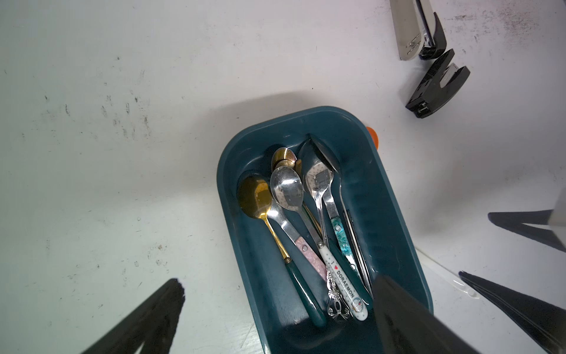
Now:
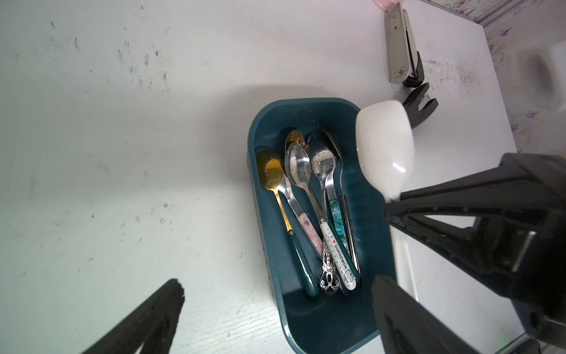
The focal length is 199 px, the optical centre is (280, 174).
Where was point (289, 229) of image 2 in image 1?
[285, 257]
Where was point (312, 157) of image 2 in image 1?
[306, 172]
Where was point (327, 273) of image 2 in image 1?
[334, 301]
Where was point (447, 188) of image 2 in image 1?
moved
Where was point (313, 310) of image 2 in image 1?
[322, 342]
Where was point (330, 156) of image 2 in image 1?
[325, 168]
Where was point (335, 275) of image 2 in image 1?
[344, 303]
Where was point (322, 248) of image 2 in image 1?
[325, 273]
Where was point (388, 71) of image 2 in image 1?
[398, 47]
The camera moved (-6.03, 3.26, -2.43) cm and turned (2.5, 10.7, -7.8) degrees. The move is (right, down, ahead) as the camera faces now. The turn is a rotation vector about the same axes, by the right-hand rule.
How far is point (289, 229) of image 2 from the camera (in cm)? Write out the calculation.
Match in image 1: (285, 257)
Lens distortion: small
With the camera's turn undone = (285, 257) rotated by (-2.5, -10.7, 7.8) degrees = (235, 266)
Shift in x = 235 − 289 = -54 px
Pixels from centre = 235 − 280 = -45 px
Depth = (focal length × move right − pixels from centre × move ahead) / shift = (199 × (-6.03) − (-45) × (-2.43)) / (-54) = (-1199.97 − 109.35) / (-54) = -1309.32 / (-54) = 24.2 cm
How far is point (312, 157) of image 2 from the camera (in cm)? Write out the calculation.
Match in image 1: (306, 172)
Lens distortion: small
With the camera's turn undone = (306, 172) rotated by (-2.5, -10.7, 7.8) degrees = (268, 182)
Shift in x = 268 − 312 = -44 px
Pixels from centre = 268 − 280 = -12 px
Depth = (focal length × move right − pixels from centre × move ahead) / shift = (199 × (-6.03) − (-12) × (-2.43)) / (-44) = (-1199.97 − 29.16) / (-44) = -1229.13 / (-44) = 27.9 cm
